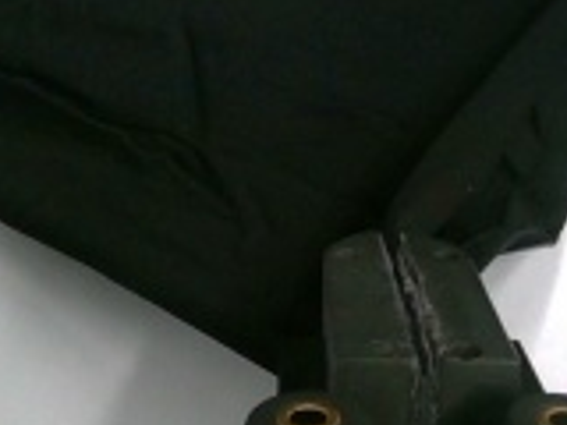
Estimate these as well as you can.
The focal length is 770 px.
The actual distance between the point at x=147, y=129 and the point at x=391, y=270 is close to 8.8 cm.
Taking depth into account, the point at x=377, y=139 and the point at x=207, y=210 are 4.2 cm apart.
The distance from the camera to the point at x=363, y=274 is 10.5 cm.
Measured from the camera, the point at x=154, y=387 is 15.5 cm away.
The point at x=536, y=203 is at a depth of 17.1 cm.
